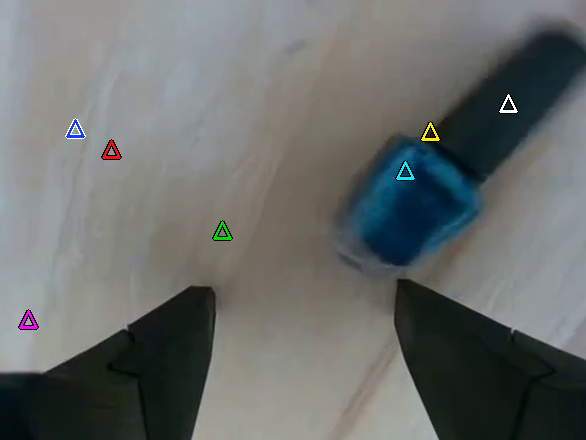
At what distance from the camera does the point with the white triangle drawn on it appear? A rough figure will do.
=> The estimated depth of the point with the white triangle drawn on it from the camera is 4 inches.
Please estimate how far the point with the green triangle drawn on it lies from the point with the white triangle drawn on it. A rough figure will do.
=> The distance from the point with the green triangle drawn on it to the point with the white triangle drawn on it is 3 inches.
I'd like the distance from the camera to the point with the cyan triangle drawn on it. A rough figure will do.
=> Measured from the camera, the point with the cyan triangle drawn on it is 4 inches away.
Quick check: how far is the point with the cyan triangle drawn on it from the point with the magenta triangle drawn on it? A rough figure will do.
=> The straight-line distance between the point with the cyan triangle drawn on it and the point with the magenta triangle drawn on it is 4 inches.
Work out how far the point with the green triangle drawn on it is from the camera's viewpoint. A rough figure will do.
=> The point with the green triangle drawn on it sits 4 inches from the camera.
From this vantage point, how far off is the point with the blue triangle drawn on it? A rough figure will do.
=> Seen from the camera, the point with the blue triangle drawn on it lies at a depth of 3 inches.
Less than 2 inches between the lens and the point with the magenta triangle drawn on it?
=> No.
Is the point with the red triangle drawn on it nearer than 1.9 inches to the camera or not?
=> No.
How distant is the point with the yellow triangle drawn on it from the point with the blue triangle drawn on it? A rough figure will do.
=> The distance from the point with the blue triangle drawn on it to the point with the yellow triangle drawn on it is 3 inches.
